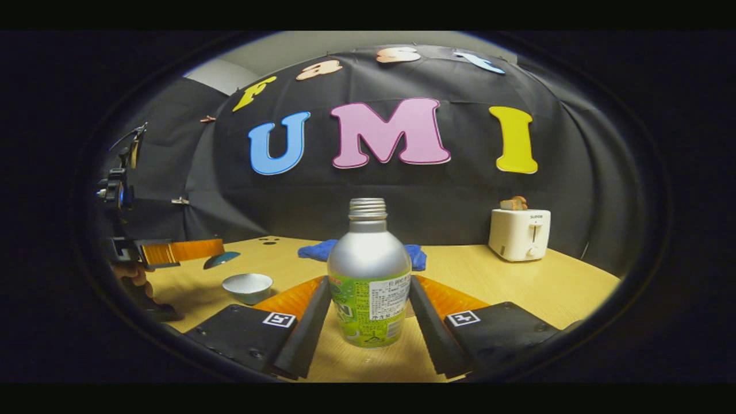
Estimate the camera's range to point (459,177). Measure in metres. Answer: 0.514 metres.
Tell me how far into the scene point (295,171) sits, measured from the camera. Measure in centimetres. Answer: 60.9 centimetres.
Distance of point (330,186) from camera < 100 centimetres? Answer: Yes.
